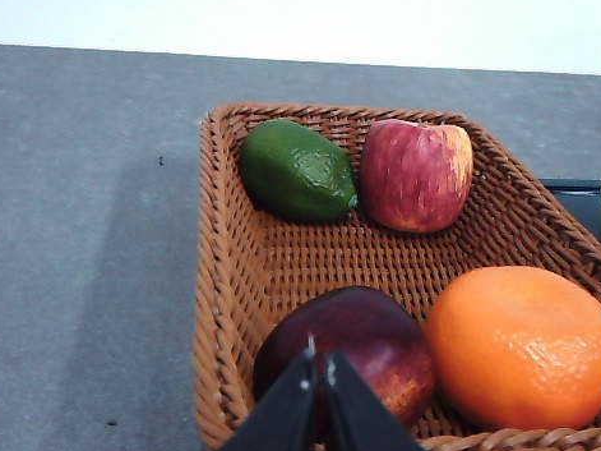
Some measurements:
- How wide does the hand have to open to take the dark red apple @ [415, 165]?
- Roughly 6.6 centimeters.
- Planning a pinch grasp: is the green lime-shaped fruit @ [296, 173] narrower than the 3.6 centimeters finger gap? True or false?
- False
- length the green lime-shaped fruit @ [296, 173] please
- Roughly 8.1 centimeters.
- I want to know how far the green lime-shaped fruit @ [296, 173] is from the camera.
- 34.8 centimeters or so.
